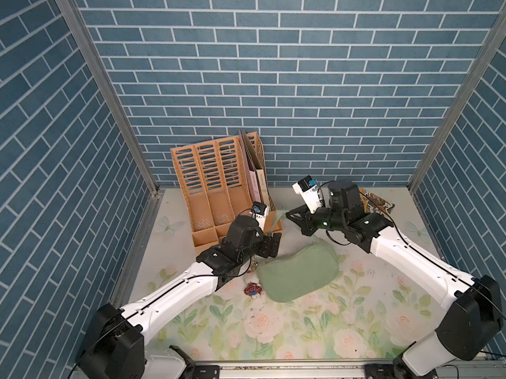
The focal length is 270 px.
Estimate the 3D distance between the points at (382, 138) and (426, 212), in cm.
39.7
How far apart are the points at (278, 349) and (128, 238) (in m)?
0.702
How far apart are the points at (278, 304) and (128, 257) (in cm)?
61.5
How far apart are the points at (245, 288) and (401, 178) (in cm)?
86.3
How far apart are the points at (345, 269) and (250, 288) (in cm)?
35.5
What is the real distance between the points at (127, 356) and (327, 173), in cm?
100.9
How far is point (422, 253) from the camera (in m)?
0.514
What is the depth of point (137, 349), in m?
0.407
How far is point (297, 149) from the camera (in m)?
1.110
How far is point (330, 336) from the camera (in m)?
0.833
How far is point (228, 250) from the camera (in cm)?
62.5
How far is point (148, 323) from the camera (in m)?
0.436
